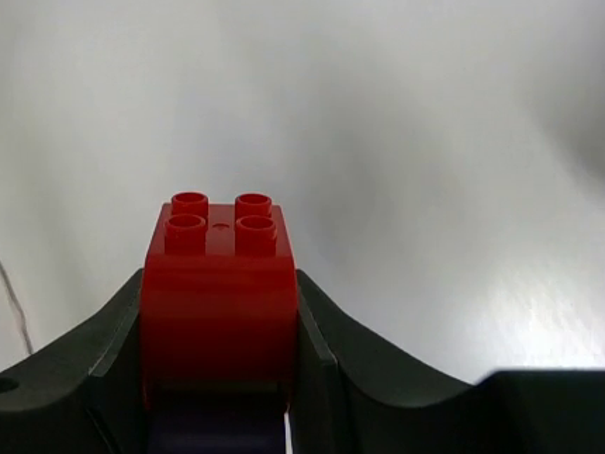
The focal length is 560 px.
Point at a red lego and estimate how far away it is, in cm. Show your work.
Pixel: (220, 273)
Edges: (140, 292), (295, 287)
Size in pixels = √((295 − 140)² + (292 − 287)²) = 155 px
True size ≈ 3.1 cm
Depth = focal length × true size ÷ size in pixels = 560 × 3.1 ÷ 155 = 11.2 cm
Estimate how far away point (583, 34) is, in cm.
23.7
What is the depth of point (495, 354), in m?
0.236
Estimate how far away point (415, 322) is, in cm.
24.9
